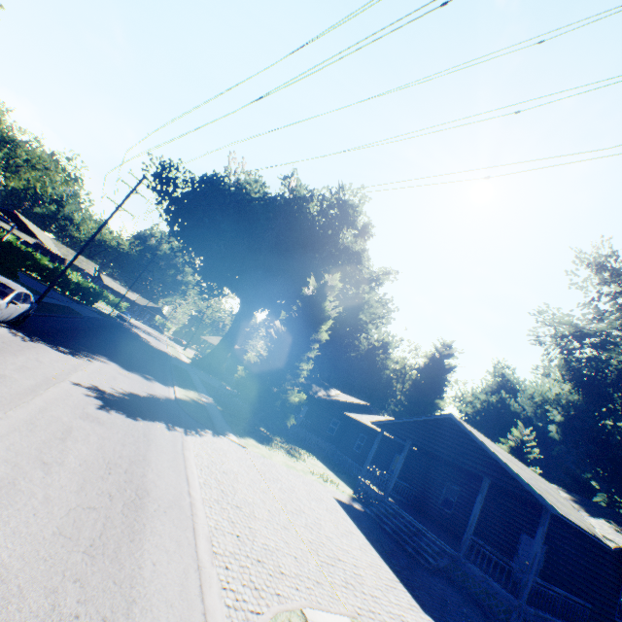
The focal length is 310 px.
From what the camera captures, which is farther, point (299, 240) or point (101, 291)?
point (101, 291)

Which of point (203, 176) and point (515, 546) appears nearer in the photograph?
point (515, 546)

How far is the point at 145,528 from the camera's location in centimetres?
562

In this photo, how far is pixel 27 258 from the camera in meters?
20.4

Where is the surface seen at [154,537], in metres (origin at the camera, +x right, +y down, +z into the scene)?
(-2.78, 4.01, 5.50)

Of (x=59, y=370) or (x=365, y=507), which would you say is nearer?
(x=59, y=370)

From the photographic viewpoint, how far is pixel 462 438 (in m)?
16.2

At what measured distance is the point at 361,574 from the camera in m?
8.86

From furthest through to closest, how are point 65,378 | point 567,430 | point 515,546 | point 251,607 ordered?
point 567,430 > point 515,546 > point 65,378 > point 251,607

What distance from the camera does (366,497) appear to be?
66.6 feet

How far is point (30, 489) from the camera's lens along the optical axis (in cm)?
499

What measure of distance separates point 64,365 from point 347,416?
27.1 m

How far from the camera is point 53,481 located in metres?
5.46

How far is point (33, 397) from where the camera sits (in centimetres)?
809

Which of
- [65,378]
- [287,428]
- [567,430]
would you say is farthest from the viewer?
[287,428]

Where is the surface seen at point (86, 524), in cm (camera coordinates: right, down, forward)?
(-356, 339, 494)

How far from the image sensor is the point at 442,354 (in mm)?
54688

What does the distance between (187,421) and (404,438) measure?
1279 centimetres

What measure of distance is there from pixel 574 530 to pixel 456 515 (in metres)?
6.06

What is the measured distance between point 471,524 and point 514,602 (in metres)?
2.74

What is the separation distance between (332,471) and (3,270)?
26121 millimetres

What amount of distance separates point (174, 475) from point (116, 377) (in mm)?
8651

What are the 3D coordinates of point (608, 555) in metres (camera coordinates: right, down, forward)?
(13.05, 10.71, 13.62)
